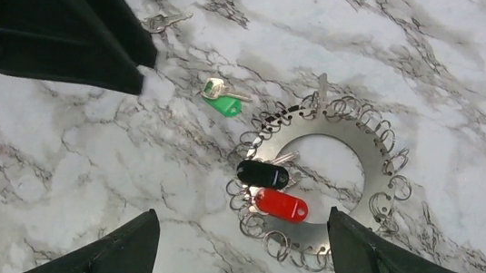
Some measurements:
Suppose the fingers open to 0.43 in. Is the red-headed key @ <274, 202> narrow enough to slip between them?
A: Yes B: No
B
Is the black key @ <258, 174> thinner than 2 in in width?
A: Yes B: No
A
the spot where the red-headed key @ <274, 202> is: what camera-relative move (left/right, up/down, forward/back) gets the black key @ <258, 174> there?
A: 1 in to the right; 1 in up; 0 in back B: 1 in to the right; 1 in down; 0 in back
B
